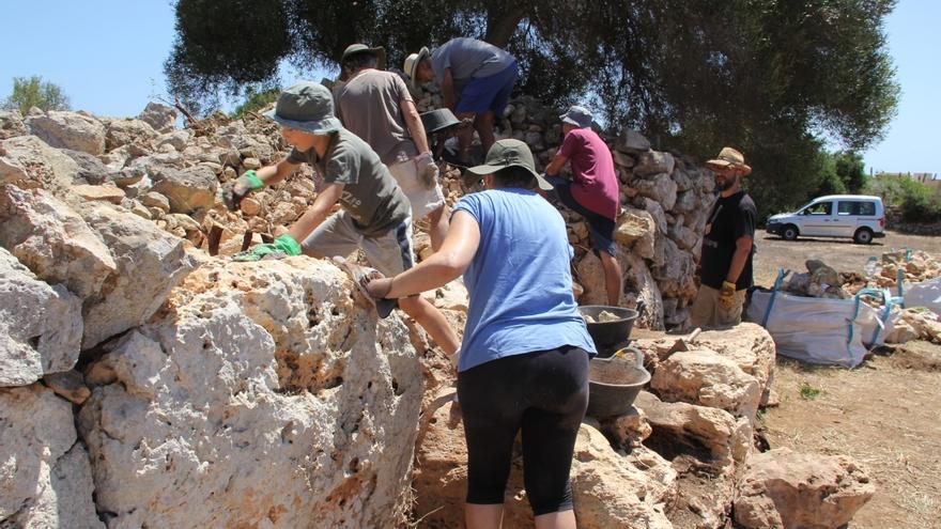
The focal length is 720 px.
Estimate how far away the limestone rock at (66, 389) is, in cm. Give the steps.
Opposite edges: (45, 375), (87, 399)
Real span ~ 12.7 cm
Span in the image = sqrt((87 - 45)**2 + (399 - 375)**2) = 48 px
Distance = focal length * real span / span in the image = 720 * 12.7 / 48 = 190.5 cm
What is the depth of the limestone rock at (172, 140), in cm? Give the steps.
Opposite edges: (158, 138), (190, 141)
Real span ~ 27.9 cm
Span in the image = sqrt((190 - 158)**2 + (141 - 138)**2) = 32 px
Distance = focal length * real span / span in the image = 720 * 27.9 / 32 = 627.8 cm
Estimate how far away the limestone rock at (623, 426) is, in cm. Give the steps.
Opposite edges: (608, 439), (647, 420)
Real span ~ 22.1 cm
Span in the image = sqrt((647 - 608)**2 + (439 - 420)**2) = 43 px
Distance = focal length * real span / span in the image = 720 * 22.1 / 43 = 370.0 cm
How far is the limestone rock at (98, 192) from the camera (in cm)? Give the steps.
Opposite edges: (71, 189), (125, 195)
Real span ~ 25.2 cm
Span in the image = sqrt((125 - 71)**2 + (195 - 189)**2) = 54 px
Distance = focal length * real span / span in the image = 720 * 25.2 / 54 = 336.0 cm
